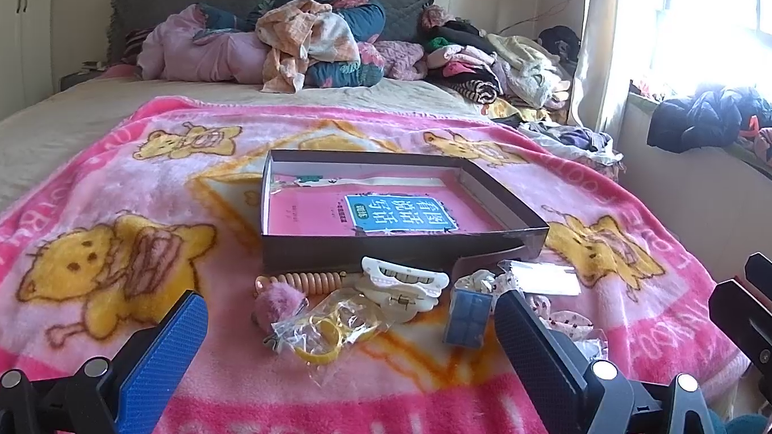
direction to move the pink pompom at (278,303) to reach the dark shallow box at (514,233), left or right: right
the on-screen vertical direction for getting the dark shallow box at (514,233) to the grey headboard at (139,5) is up
The grey headboard at (139,5) lies, in relation to the pink pompom, on the left side of it in the image.
the depth move for the dark shallow box at (514,233) to reach the grey headboard at (139,5), relative to the camera, is farther
With the pink pompom as reference, camera depth of the grey headboard at (139,5): farther.
The way the grey headboard at (139,5) must go, vertically in the frame, to land at the pink pompom is down.
